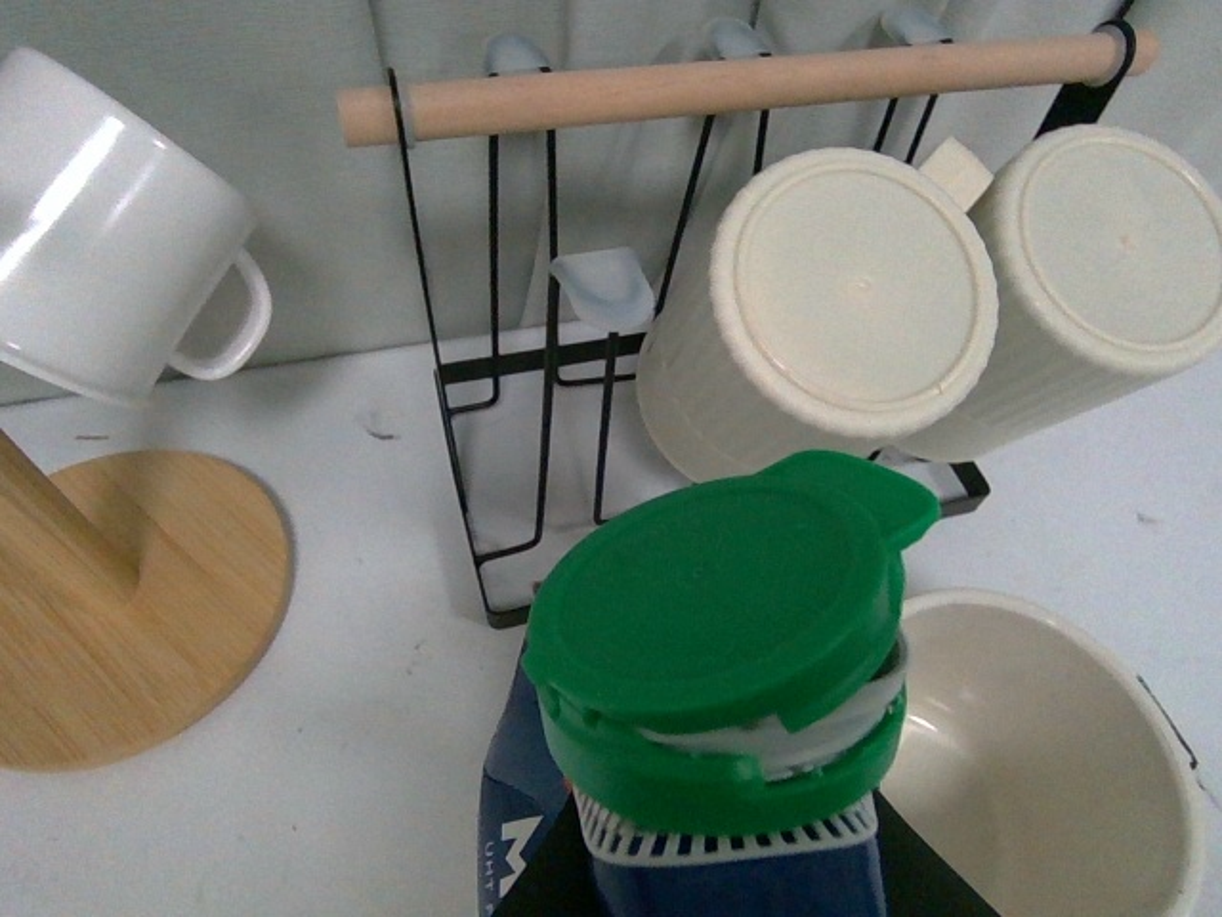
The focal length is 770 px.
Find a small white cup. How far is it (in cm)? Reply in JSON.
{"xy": [115, 249], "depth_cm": 18.8}
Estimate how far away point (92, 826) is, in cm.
24.2
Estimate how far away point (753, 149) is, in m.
0.282
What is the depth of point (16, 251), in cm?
17.8
